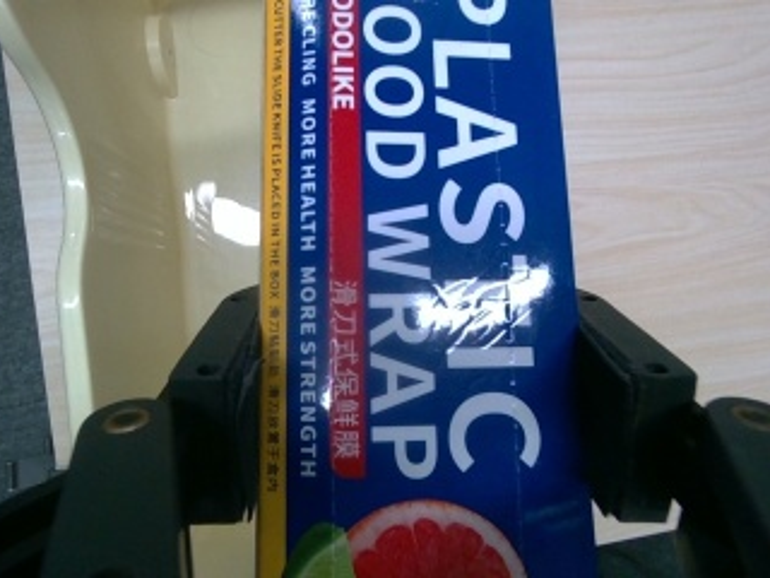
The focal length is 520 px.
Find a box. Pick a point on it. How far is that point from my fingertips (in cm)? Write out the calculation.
Where the fingertips would meet: pixel (403, 324), depth ≈ 11.4 cm
Box: pixel (419, 485), depth ≈ 8.1 cm
Ahead = object depth - fingertip depth = 8.1 - 11.4 = -3.3 cm
Right of the fingertips ≈ 0.0 cm
Down from the fingertips ≈ 2.3 cm
Distance = sqrt(ahead^2 + right^2 + down^2) = sqrt((-3.3)^2 + 0.0^2 + 2.3^2) = 4.0 cm
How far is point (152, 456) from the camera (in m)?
0.060
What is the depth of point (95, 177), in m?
0.236
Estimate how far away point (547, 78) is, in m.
0.097
